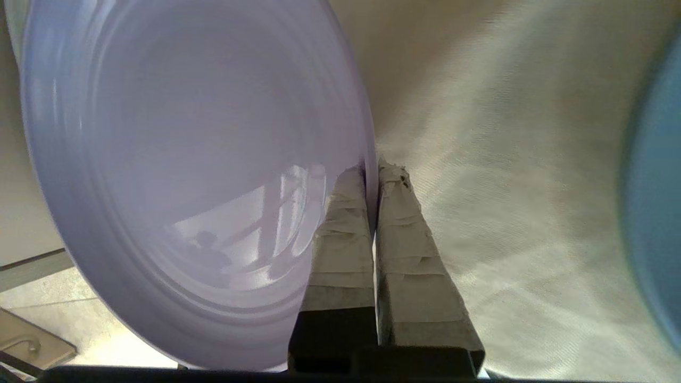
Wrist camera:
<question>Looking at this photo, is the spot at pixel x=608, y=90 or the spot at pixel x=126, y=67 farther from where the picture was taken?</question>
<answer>The spot at pixel x=126, y=67 lies farther out.</answer>
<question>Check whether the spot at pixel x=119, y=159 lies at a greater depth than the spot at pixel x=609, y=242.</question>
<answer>Yes.</answer>
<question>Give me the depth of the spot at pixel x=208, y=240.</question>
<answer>0.194 m.</answer>
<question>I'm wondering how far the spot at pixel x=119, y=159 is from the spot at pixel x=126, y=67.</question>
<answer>roughly 0.050 m</answer>
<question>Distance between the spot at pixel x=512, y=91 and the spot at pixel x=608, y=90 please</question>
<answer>roughly 0.026 m</answer>
